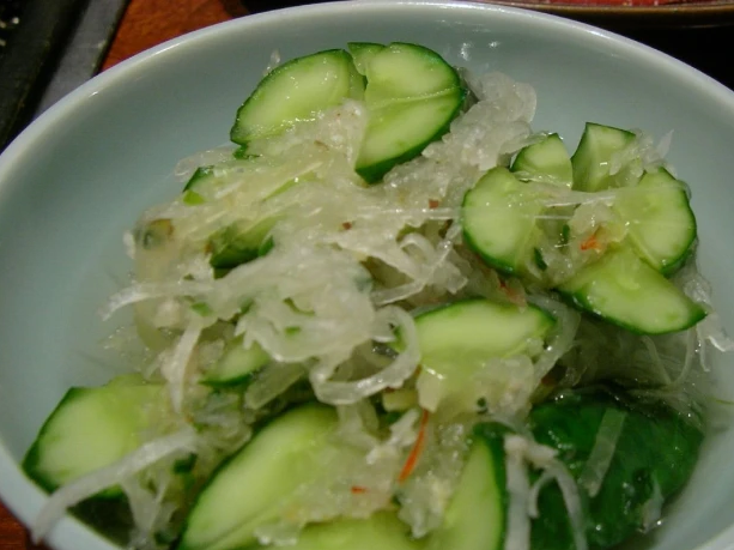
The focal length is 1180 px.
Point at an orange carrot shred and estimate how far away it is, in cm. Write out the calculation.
Position in the image: (416, 448)
Opposite edges: (400, 483), (429, 411)
Span in the image = √((429 - 400)² + (483 - 411)²) = 78 px
Actual span ≈ 1.2 cm
Depth = focal length · actual span / span in the image = 1180 · 1.2 / 78 = 18.2 cm
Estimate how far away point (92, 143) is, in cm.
23.5
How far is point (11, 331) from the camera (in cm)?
20.4
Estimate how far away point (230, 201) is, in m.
0.205
